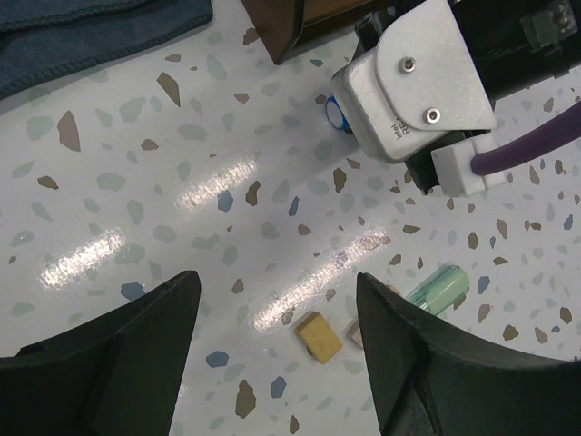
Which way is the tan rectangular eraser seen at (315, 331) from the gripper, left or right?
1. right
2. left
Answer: 1.
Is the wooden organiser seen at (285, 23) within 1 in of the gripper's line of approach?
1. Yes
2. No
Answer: 2.
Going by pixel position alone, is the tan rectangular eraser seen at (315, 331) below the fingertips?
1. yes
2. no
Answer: 1.
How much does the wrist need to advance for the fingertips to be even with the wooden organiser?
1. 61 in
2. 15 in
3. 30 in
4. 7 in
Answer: 4.
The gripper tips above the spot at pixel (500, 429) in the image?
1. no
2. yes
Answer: 2.
